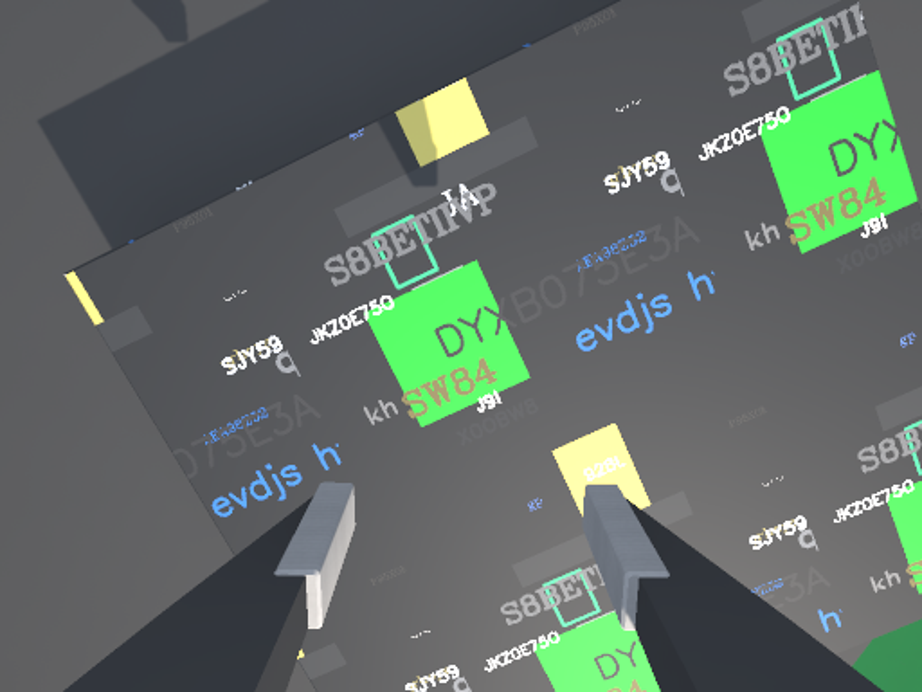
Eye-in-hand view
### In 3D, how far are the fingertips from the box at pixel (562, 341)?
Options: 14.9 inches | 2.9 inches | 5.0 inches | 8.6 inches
2.9 inches

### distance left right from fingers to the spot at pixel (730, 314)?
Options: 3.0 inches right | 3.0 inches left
3.0 inches right

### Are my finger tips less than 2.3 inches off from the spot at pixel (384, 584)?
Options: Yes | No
No

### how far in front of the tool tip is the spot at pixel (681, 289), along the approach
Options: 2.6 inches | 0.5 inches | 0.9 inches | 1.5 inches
2.6 inches

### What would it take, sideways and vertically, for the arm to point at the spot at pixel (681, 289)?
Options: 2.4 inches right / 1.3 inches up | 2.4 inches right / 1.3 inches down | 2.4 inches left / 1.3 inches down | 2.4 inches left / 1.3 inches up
2.4 inches right / 1.3 inches up

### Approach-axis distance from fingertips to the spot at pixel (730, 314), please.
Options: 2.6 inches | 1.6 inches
2.6 inches

